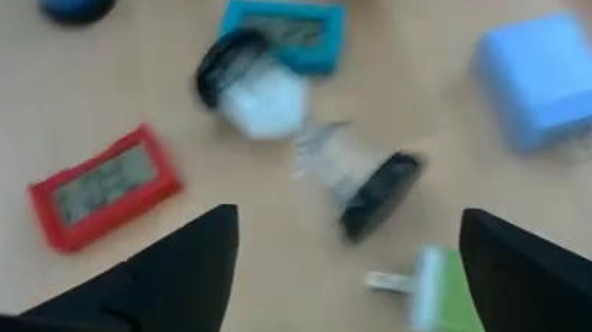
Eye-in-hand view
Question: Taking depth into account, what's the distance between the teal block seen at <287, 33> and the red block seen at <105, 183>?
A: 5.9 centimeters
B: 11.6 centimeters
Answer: B

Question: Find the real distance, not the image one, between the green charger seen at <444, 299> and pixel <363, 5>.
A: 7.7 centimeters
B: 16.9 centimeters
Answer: B

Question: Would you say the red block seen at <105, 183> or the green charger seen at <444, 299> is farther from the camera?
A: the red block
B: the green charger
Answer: A

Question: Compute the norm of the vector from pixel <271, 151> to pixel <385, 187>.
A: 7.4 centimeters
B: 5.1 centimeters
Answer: A

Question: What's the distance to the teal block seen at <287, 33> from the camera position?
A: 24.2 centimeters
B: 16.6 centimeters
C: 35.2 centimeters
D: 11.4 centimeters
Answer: A

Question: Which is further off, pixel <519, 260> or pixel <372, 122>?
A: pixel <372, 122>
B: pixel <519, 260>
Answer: A

